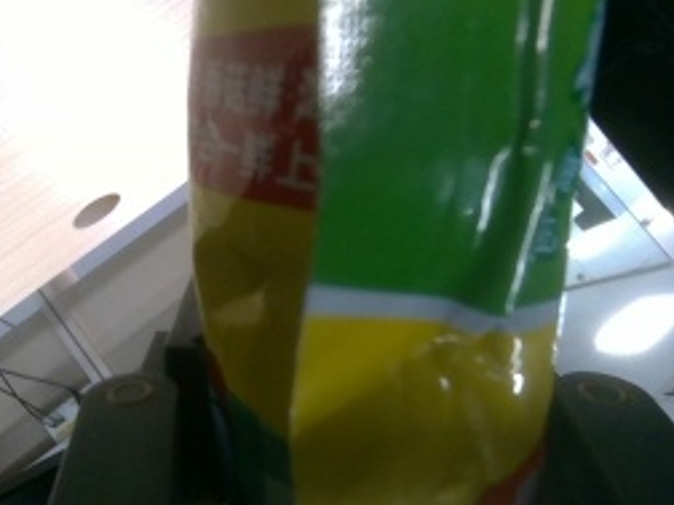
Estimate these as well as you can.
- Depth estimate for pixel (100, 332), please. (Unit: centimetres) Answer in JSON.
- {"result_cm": 233.8}
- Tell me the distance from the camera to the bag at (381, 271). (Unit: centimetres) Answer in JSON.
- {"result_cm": 5.8}
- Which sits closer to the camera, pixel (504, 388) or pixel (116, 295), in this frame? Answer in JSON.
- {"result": "pixel (504, 388)"}
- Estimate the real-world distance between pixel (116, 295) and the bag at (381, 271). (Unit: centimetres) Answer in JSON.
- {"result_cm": 248.2}
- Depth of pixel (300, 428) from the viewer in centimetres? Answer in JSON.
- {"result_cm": 6.1}
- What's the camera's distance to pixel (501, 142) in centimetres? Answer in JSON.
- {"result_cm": 5.8}
